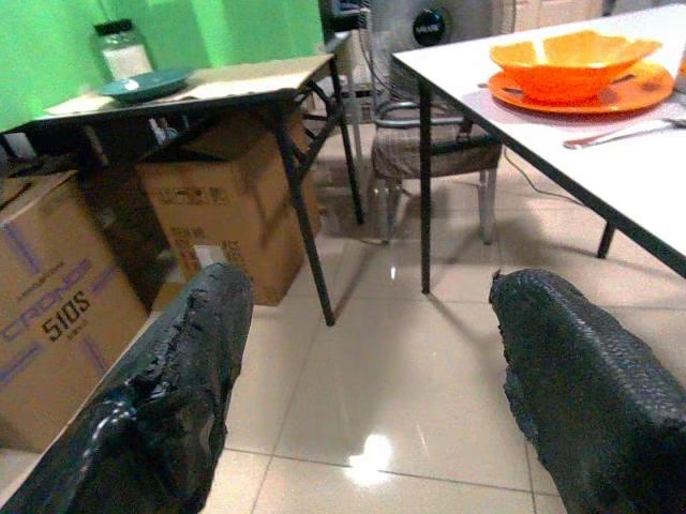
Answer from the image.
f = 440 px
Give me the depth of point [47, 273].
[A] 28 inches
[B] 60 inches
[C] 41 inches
C
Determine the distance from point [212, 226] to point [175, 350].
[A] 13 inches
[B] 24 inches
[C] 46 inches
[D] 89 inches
C
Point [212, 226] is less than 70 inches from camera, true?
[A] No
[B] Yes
B
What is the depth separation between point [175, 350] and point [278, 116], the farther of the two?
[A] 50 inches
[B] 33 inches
B
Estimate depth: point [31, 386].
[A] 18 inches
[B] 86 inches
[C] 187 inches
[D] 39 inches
D
